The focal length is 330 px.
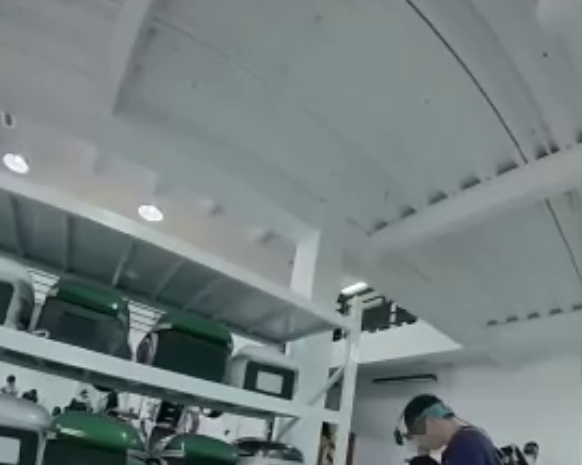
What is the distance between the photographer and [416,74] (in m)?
1.57

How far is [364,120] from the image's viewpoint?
1836 mm

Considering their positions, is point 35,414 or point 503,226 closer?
point 35,414

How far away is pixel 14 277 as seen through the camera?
2.917 feet

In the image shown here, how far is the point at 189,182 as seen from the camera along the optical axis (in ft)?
6.39

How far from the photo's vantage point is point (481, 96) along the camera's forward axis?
1.55m

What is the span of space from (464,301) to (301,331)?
224.8 cm

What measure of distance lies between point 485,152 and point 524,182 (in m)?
0.27

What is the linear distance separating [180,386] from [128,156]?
4.475ft

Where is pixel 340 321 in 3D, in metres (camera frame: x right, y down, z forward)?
(0.218, 0.375, 1.377)

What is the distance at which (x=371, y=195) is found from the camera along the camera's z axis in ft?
7.42

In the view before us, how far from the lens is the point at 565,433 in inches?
105.97

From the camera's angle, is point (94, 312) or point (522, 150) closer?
point (94, 312)

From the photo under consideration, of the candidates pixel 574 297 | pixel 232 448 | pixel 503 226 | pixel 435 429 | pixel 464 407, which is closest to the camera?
pixel 232 448

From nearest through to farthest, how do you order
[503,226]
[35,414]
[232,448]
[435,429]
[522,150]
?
[35,414], [232,448], [435,429], [522,150], [503,226]

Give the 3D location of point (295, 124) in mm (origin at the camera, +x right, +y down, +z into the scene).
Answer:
(22, -609, 1936)

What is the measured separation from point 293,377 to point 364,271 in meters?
1.44

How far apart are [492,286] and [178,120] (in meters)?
2.84

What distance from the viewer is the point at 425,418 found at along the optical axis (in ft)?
3.92

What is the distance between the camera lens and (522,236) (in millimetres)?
2199

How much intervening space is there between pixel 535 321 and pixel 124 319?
3.75 meters

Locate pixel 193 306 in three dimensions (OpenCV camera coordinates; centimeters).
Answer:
(-47.4, 33.4, 153.2)

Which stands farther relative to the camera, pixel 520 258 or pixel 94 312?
pixel 520 258
